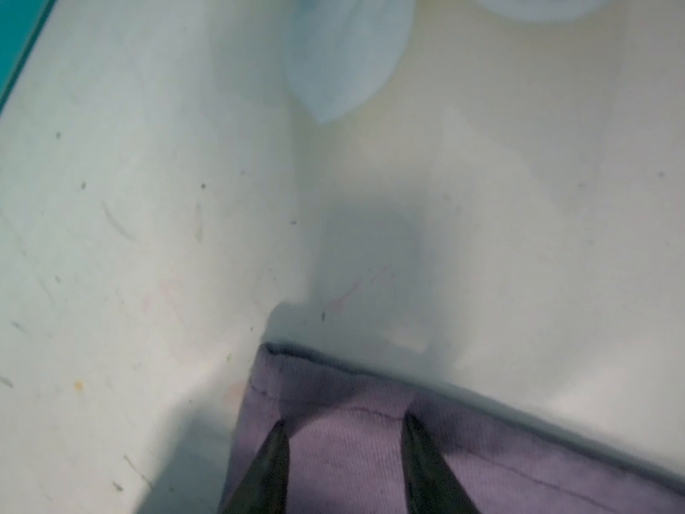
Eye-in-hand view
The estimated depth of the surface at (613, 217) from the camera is 7.9 cm.
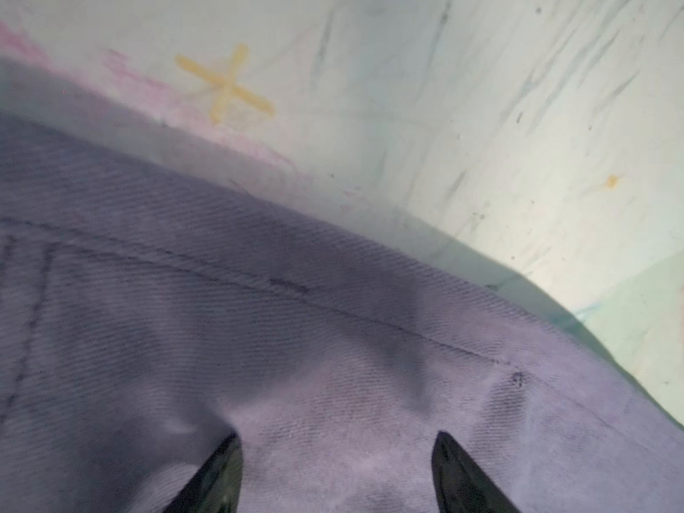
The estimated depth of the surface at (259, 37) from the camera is 7.6 cm.
